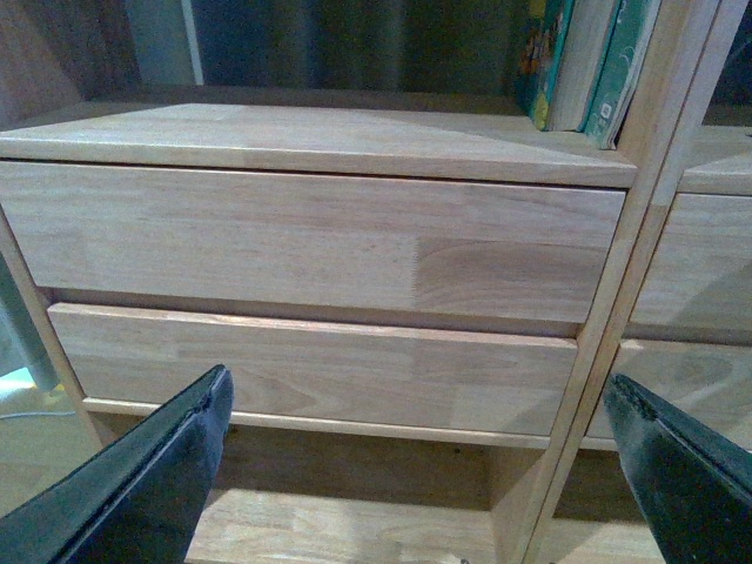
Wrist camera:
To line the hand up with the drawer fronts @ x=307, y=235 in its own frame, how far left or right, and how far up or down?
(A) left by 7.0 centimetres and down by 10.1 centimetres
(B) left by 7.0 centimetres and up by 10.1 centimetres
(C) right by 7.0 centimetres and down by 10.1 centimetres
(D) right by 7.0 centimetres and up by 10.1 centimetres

A

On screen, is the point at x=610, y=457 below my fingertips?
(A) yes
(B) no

A

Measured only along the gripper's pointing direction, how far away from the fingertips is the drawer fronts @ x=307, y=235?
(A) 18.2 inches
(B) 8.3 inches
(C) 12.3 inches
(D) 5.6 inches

C

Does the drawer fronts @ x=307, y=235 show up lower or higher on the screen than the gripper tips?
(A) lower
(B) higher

B

